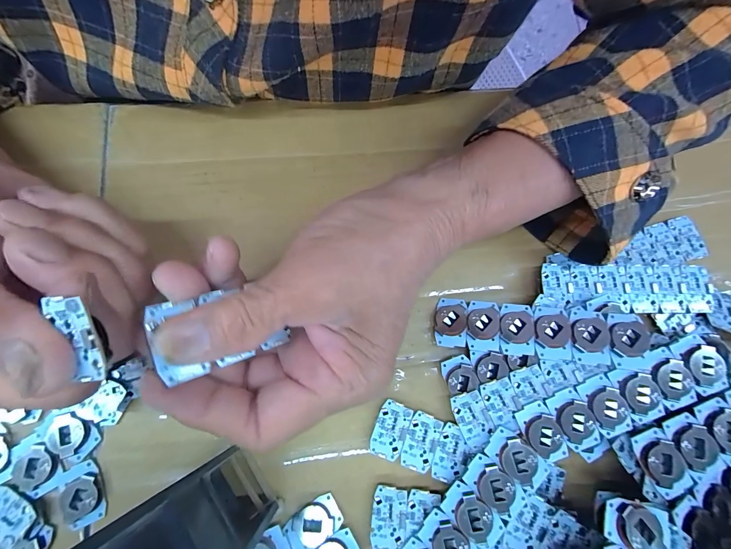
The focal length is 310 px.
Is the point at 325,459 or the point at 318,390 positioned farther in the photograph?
the point at 325,459

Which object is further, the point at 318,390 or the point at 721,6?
the point at 721,6

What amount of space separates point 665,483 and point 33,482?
31.3 cm

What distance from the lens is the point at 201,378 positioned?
0.400 feet

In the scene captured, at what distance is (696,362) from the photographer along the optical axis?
163 millimetres

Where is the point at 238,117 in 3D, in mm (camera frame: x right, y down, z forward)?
(-87, -107, 213)

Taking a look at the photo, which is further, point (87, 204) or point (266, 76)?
point (266, 76)

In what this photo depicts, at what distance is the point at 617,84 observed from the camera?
0.147 m

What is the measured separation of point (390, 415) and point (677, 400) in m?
0.148

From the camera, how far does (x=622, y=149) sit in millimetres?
140

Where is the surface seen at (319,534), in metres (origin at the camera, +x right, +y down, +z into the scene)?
(-0.023, 0.133, 0.159)

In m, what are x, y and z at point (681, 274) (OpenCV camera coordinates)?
(0.197, 0.000, 0.194)

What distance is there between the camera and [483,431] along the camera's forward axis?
172 mm

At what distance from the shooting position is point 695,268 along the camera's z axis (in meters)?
0.196

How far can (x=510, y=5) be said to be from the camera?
149 millimetres

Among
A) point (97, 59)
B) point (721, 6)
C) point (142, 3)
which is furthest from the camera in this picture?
point (97, 59)

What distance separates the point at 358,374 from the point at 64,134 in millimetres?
247

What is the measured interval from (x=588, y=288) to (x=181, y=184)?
10.23 inches

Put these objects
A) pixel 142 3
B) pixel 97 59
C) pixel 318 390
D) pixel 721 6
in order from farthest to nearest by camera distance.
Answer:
pixel 97 59, pixel 142 3, pixel 721 6, pixel 318 390

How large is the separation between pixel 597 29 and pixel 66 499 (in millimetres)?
367

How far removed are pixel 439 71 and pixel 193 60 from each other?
0.141 m

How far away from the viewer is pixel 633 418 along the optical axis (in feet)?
0.535

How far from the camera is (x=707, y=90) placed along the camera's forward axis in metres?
0.149
